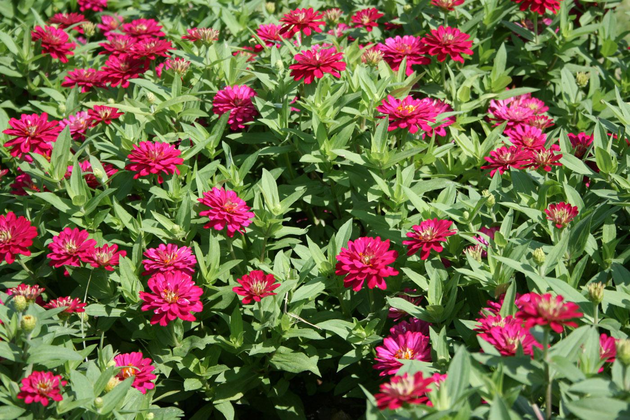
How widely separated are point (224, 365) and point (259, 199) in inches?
26.6

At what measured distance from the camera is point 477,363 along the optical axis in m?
1.77

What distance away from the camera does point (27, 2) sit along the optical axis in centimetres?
420

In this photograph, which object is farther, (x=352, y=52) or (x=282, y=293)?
(x=352, y=52)

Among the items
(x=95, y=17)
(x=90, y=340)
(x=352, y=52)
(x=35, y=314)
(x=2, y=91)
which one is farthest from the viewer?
(x=95, y=17)

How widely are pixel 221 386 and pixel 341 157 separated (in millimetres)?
1119

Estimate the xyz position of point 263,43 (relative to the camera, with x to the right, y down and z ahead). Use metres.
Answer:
(-0.26, -0.84, 3.09)

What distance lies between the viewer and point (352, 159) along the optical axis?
2.47m

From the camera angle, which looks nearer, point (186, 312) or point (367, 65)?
point (186, 312)

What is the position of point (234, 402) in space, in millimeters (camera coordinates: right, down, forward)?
(-347, 830, 2658)

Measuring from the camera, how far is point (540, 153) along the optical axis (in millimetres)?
2484

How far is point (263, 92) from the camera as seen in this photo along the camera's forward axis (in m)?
2.95

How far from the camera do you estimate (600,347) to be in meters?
1.83

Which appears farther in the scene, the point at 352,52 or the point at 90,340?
the point at 352,52

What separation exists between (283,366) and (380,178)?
0.82 metres

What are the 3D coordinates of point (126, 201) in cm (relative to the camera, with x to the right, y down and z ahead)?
(-90, -4, 293)

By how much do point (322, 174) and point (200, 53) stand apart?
970mm

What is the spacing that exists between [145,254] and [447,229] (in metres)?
1.15

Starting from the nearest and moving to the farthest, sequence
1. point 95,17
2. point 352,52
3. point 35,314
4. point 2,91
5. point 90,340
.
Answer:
point 35,314, point 90,340, point 352,52, point 2,91, point 95,17

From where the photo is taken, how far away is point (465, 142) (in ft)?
9.21

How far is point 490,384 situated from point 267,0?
3.29 meters

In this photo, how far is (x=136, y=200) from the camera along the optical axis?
2988 mm

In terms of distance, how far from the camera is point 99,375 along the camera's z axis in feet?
6.97
